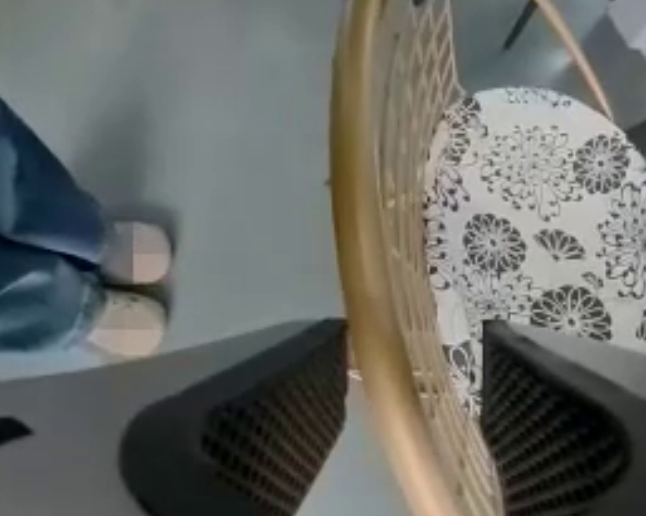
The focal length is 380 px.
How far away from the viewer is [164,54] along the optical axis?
97.6 centimetres

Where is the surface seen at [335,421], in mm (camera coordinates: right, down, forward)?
(3, 51, 121)

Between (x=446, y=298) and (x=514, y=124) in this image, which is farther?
(x=514, y=124)

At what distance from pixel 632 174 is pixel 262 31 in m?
1.031

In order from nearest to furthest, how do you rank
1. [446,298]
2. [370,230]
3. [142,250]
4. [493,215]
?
[370,230]
[446,298]
[493,215]
[142,250]

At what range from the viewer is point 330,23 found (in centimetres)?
101.1

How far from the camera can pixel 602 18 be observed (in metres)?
1.108

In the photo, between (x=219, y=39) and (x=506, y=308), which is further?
(x=219, y=39)

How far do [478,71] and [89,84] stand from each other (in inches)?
46.41

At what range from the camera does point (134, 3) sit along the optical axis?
3.260ft

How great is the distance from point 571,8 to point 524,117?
1343 millimetres

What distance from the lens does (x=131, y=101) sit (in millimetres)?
954

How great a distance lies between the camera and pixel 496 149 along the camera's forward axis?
0.377 metres

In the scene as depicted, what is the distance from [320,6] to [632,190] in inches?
41.37

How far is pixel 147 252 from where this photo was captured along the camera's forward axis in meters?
0.858

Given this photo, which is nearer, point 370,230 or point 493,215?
point 370,230

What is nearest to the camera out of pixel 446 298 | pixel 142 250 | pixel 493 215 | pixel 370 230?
pixel 370 230

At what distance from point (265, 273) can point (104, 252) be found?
345mm

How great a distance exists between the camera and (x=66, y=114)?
0.940 metres

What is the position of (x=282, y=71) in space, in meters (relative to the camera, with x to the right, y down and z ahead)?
(-0.130, -0.506, 0.984)

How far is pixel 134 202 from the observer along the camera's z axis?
3.027 feet

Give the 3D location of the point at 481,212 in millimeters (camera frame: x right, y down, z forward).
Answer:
(159, -41, 363)

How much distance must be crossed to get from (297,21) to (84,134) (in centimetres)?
68.6
